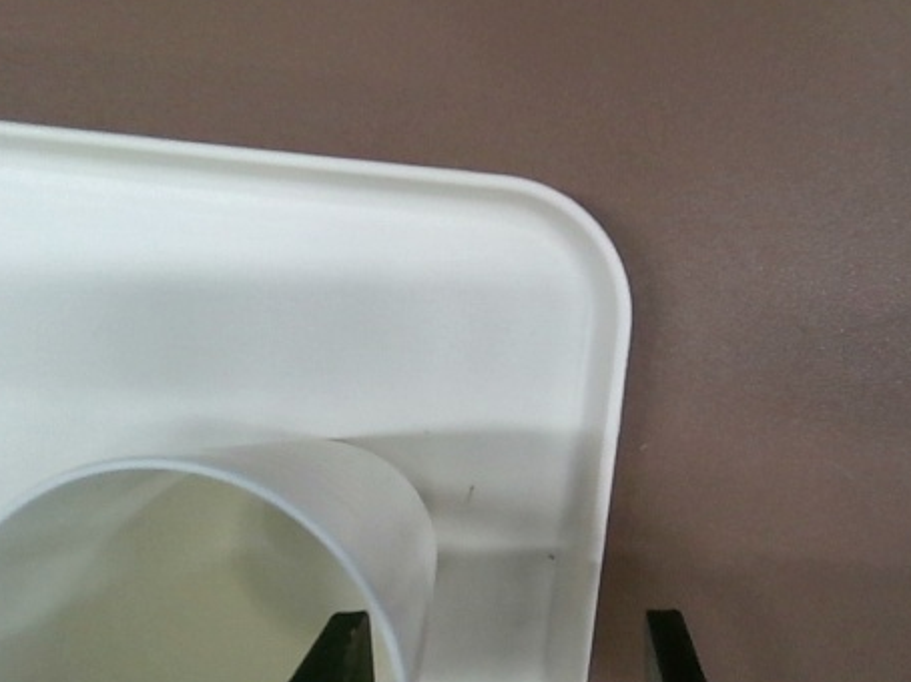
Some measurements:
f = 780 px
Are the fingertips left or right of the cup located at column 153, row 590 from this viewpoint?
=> Right
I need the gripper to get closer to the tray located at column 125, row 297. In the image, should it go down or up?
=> Up
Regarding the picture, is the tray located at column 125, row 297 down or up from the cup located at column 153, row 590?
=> Up
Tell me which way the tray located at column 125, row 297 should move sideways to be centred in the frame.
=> Right
